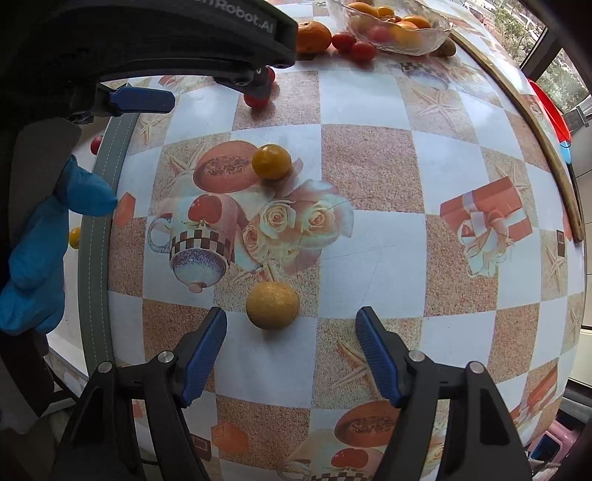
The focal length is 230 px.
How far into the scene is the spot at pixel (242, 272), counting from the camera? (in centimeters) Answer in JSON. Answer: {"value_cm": 13.9}
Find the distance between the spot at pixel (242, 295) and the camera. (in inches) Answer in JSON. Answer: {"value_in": 5.4}
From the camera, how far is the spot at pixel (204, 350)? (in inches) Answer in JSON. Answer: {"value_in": 3.3}
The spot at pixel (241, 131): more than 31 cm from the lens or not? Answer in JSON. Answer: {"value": false}
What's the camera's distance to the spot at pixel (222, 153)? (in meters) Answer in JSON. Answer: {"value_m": 0.150}
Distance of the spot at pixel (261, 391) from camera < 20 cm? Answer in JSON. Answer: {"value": true}
